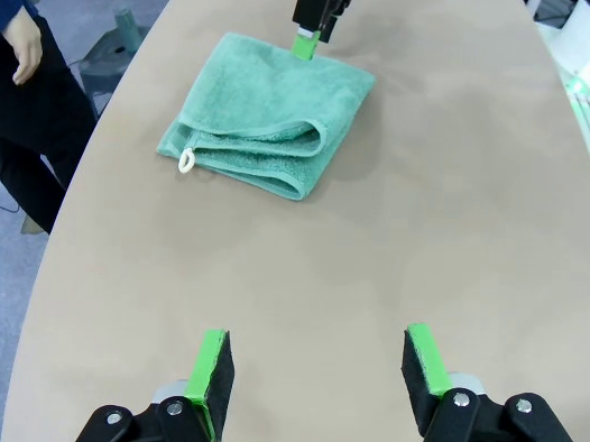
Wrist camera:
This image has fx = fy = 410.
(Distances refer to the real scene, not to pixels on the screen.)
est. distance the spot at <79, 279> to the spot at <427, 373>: 33.9 cm.
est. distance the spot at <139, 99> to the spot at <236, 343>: 31.7 cm.
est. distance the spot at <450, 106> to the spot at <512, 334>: 26.6 cm.
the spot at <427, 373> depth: 11.0 cm.
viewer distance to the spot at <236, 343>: 31.6 cm.
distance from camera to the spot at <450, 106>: 43.8 cm.
